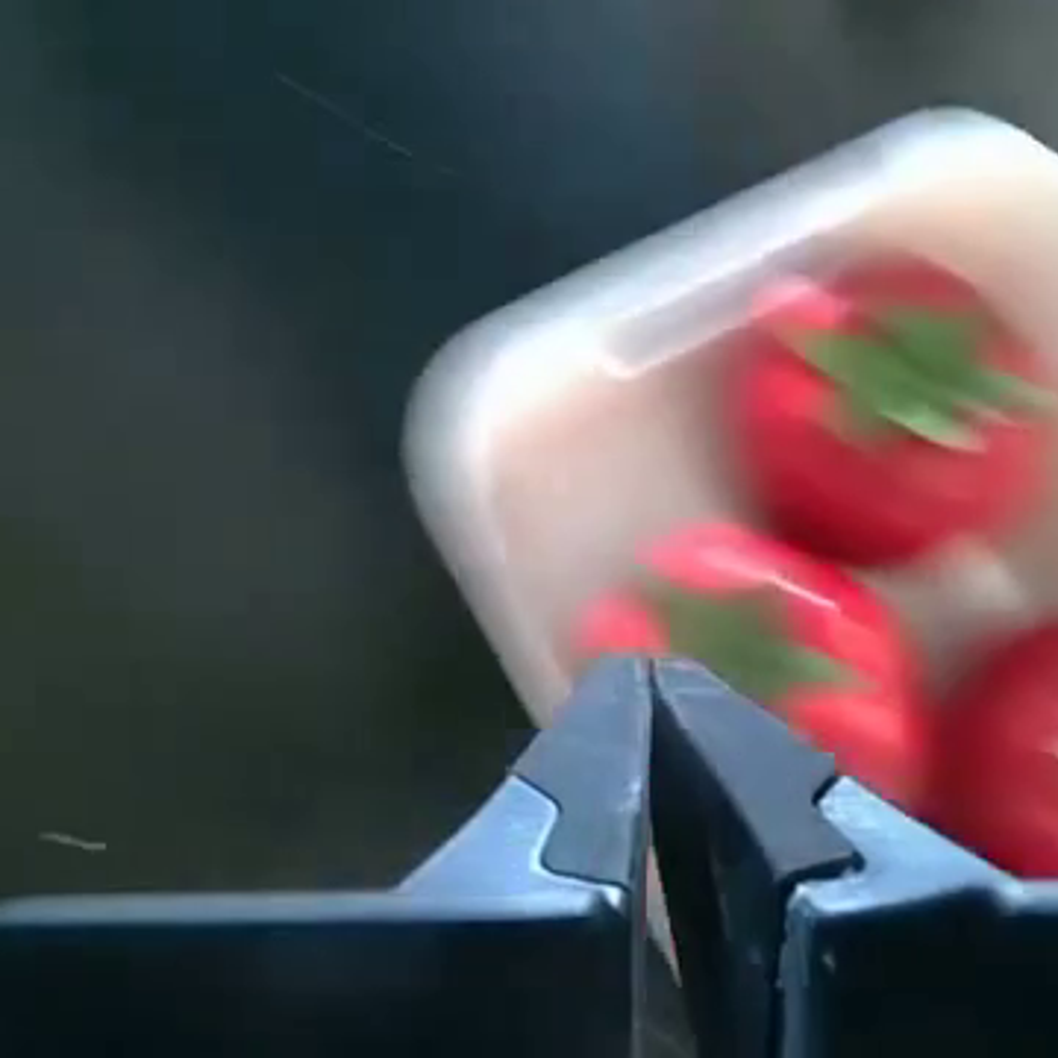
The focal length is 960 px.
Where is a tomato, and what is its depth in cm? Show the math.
Pixel: (889, 409)
Edge pixels: (737, 445), (1043, 375)
Apparent size = √((1043 - 737)² + (445 - 375)²) = 314 px
Real size ≈ 6.2 cm
Distance from the camera = focal length × real size / apparent size = 960 × 6.2 / 314 = 19.0 cm
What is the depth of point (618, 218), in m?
0.255
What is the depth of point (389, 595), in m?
0.230
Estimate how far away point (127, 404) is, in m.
0.228
